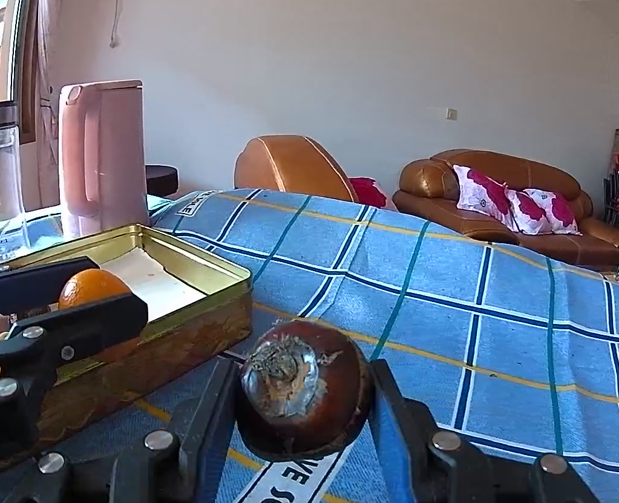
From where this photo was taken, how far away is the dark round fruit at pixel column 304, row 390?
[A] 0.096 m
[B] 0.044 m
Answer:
A
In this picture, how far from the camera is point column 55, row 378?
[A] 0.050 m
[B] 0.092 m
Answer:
B
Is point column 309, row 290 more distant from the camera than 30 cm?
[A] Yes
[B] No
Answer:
A
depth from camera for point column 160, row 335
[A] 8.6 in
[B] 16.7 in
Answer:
A
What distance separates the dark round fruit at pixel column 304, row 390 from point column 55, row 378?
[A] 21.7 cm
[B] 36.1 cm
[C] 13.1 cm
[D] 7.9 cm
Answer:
D
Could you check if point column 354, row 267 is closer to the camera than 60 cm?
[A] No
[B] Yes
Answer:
B
